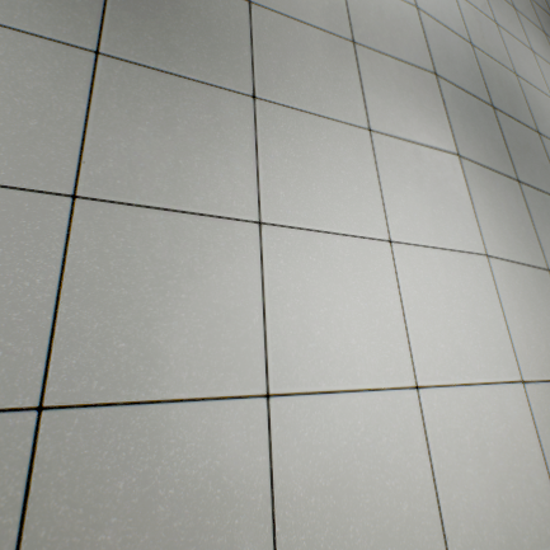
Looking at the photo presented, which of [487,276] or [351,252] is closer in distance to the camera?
[351,252]

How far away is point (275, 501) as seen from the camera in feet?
3.32

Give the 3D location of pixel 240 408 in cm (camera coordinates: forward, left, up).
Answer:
(105, 8, -33)

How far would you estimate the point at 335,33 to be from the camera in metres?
1.73

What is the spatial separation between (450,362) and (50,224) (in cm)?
126

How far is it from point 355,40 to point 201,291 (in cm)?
143

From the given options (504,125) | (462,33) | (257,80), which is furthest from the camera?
(462,33)

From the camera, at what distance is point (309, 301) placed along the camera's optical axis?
1226 millimetres

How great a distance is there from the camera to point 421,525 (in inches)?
44.8

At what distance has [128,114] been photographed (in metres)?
1.19

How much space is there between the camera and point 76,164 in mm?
1082

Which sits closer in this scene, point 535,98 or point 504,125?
point 504,125

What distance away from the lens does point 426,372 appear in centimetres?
131

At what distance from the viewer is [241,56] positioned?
1.45 m

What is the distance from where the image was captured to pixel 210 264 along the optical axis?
1.14 meters

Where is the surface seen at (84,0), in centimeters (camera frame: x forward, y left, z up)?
(126, 60, 87)

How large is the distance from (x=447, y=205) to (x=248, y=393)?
1144 mm

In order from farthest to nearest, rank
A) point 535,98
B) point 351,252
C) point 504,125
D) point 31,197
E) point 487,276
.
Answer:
point 535,98 > point 504,125 > point 487,276 > point 351,252 > point 31,197

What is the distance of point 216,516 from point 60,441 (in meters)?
0.37

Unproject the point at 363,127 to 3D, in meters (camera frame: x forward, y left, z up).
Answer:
(1.59, -0.37, 0.60)

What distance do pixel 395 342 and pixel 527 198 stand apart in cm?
133

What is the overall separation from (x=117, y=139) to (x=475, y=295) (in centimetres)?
135

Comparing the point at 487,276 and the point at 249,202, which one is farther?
the point at 487,276
